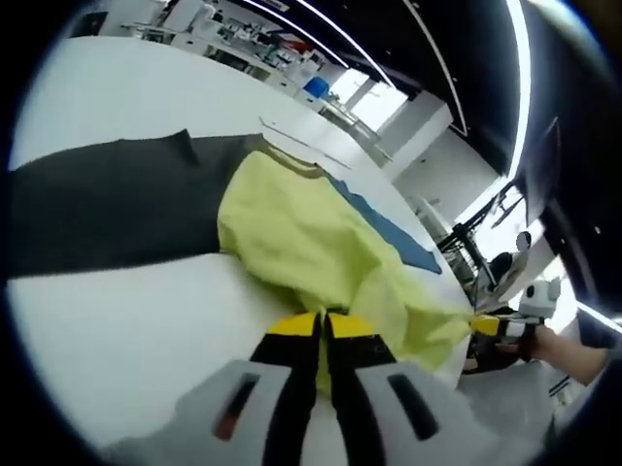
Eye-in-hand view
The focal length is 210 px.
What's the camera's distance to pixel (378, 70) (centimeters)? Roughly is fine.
I'd say 427 cm.
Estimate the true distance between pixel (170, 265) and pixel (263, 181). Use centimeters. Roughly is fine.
That's roughly 13 cm.
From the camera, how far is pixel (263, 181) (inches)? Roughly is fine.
The depth is 8 in.
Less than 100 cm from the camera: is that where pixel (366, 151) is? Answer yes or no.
No
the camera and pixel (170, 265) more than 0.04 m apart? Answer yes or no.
Yes
